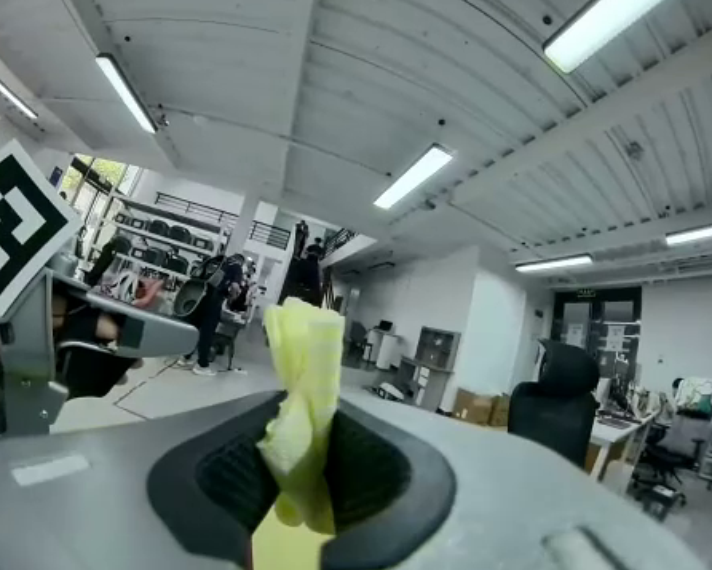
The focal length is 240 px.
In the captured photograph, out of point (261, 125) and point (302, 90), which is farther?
point (261, 125)

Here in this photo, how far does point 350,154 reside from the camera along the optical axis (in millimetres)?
2482

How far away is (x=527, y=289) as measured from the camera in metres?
4.120

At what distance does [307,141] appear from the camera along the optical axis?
2357mm

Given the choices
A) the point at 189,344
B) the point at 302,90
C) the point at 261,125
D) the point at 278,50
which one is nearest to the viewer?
the point at 189,344

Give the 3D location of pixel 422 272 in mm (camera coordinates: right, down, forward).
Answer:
(1331, -249, 4829)

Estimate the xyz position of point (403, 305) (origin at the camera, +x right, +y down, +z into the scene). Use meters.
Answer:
(0.984, 0.433, 5.050)

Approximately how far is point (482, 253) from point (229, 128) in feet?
13.318

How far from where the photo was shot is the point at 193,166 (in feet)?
10.008

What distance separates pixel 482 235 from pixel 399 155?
6.602 ft

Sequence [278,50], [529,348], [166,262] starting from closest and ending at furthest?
[278,50] → [166,262] → [529,348]

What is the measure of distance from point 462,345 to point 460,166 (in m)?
2.491

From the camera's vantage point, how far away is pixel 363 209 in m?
3.783

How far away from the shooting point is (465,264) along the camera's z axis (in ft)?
12.867

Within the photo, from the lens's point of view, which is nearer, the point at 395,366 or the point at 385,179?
the point at 385,179

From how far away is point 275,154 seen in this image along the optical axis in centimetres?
261.9

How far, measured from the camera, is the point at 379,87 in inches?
61.32

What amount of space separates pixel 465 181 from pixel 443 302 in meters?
2.192

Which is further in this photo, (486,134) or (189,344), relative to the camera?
(486,134)

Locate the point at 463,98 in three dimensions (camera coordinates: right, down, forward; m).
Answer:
(0.874, -1.380, 1.497)

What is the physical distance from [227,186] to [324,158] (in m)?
1.764

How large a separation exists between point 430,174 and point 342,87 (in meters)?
1.034

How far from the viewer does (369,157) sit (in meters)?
2.470
